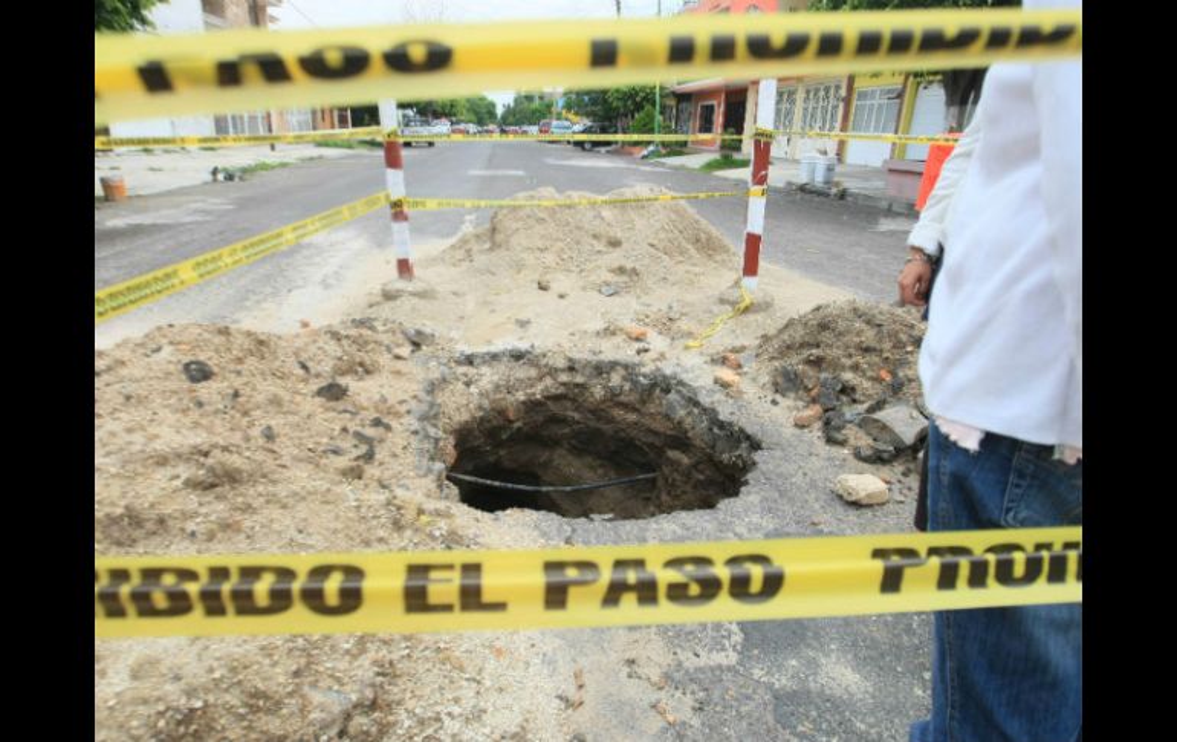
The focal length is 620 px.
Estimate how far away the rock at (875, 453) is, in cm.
310.9
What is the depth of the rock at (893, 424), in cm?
318.8
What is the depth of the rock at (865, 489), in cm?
281.6
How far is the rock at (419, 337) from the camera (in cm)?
419.1
